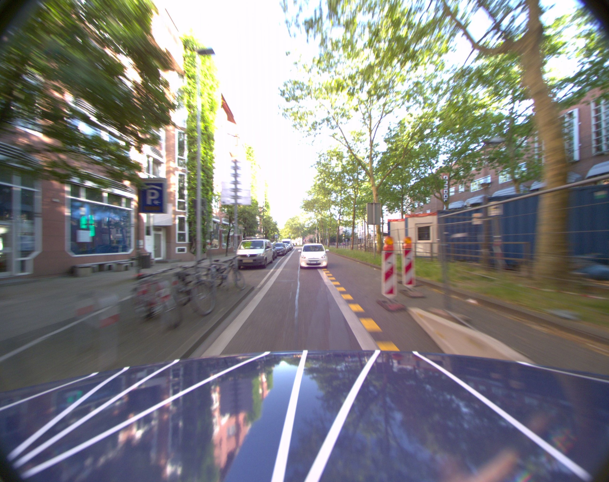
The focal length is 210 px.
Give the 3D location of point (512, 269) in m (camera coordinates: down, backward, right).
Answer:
(0.79, -6.49, 6.27)

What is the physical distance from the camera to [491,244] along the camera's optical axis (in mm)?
7593

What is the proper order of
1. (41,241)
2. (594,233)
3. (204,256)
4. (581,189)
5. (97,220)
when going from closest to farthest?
(594,233)
(41,241)
(97,220)
(204,256)
(581,189)

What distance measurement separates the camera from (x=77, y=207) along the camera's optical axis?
35.4 ft

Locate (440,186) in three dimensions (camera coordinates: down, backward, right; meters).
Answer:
(-7.28, -27.74, 17.45)

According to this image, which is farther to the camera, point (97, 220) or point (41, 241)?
point (97, 220)

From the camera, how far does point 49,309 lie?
5.59 meters

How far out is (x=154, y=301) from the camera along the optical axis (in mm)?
3631

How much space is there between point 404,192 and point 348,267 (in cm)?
2002

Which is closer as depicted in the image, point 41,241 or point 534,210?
point 534,210

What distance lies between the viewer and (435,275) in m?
8.20

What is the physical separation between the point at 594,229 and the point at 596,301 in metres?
2.95

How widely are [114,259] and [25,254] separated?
3815 mm

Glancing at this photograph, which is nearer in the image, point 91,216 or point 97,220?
point 97,220

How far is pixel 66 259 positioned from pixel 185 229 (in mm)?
8144

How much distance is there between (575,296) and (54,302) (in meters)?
13.7

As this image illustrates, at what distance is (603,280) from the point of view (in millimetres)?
4972

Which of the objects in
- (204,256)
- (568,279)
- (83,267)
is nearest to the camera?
(568,279)

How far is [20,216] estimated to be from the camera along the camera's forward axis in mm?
8682

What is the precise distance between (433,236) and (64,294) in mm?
16884

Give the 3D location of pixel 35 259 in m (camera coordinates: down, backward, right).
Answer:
(0.67, -8.95, -11.29)

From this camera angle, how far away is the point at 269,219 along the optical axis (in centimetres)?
5066

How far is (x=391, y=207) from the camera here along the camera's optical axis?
4582cm
